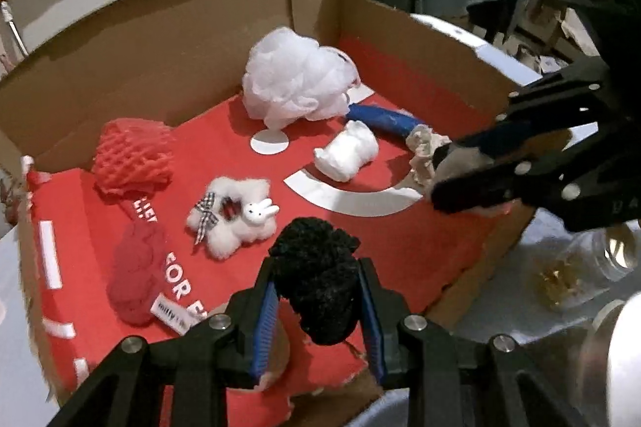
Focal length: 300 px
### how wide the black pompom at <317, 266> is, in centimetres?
approx. 2.9 cm

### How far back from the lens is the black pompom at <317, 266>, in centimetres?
approx. 9.9 cm

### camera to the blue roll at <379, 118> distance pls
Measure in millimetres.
approx. 239 mm

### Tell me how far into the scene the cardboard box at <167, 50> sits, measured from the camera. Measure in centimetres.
approx. 20.3 cm

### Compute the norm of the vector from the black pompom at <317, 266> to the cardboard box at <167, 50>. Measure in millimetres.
approx. 212 mm

